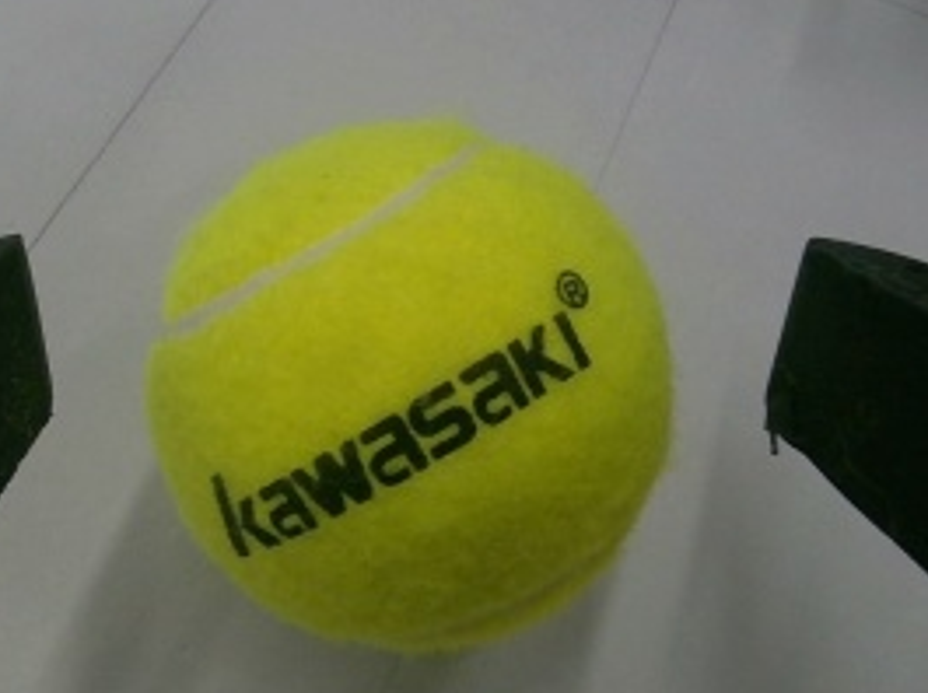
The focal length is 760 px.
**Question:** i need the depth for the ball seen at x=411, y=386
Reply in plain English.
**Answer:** The camera sees the ball seen at x=411, y=386 at a depth of 7.0 cm.

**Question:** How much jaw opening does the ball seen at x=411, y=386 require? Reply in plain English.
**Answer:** For the ball seen at x=411, y=386, the width is 5.8 cm.

